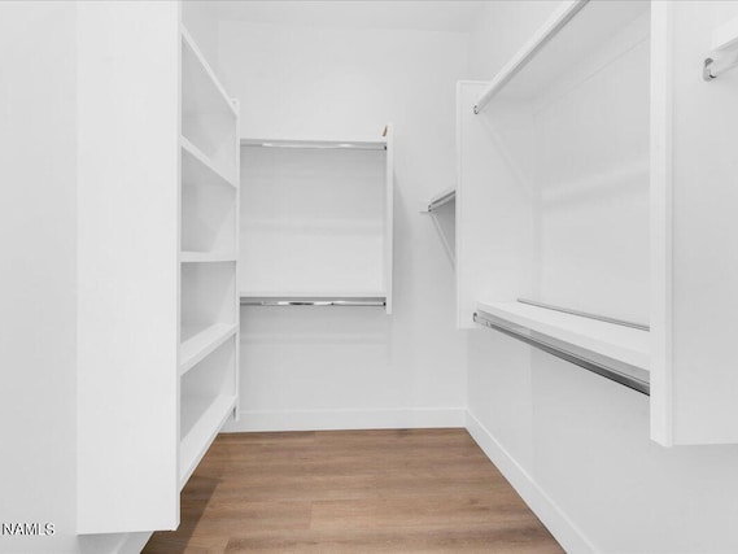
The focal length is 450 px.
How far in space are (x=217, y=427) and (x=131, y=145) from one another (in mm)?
986

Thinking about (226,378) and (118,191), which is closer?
(118,191)

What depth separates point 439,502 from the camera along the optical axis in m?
1.66

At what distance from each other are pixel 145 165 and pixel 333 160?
1416mm

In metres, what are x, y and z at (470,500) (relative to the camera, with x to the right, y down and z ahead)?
(0.38, 0.83, 1.68)

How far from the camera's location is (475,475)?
6.17 ft

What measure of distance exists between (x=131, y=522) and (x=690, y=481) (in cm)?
123

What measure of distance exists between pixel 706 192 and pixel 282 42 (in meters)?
2.27

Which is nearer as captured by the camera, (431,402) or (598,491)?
(598,491)

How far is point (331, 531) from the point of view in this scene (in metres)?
1.48

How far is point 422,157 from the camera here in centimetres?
245

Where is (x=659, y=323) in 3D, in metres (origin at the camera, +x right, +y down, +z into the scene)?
(0.41, 0.07, 0.64)

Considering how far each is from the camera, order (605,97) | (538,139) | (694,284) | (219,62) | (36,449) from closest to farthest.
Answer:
(694,284)
(36,449)
(605,97)
(538,139)
(219,62)

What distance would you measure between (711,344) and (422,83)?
2165 mm

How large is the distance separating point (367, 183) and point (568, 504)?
1.70 meters

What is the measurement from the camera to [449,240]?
88.9 inches

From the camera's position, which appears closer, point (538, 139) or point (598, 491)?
point (598, 491)

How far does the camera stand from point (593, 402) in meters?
1.29

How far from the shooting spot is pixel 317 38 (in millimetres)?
2394

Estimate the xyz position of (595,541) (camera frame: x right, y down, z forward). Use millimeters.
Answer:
(640, 746, 1272)

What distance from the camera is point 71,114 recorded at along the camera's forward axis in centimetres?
102

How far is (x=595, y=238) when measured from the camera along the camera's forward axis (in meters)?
1.27

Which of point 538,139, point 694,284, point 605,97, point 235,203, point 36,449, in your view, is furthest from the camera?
point 235,203
